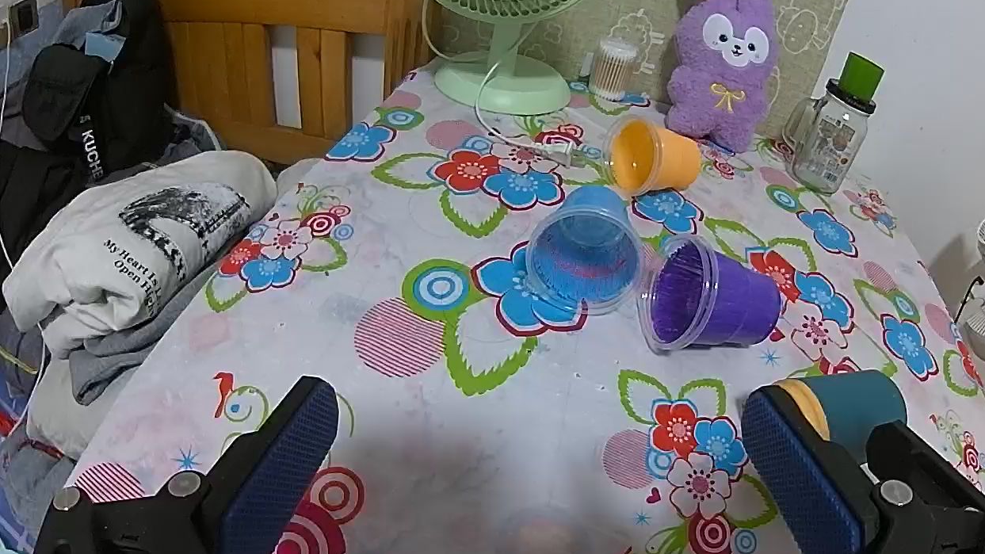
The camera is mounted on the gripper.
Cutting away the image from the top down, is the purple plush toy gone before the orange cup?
yes
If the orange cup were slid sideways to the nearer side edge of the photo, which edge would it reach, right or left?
right
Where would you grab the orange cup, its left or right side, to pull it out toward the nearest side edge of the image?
right
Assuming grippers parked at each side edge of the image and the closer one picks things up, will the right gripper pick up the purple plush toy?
yes
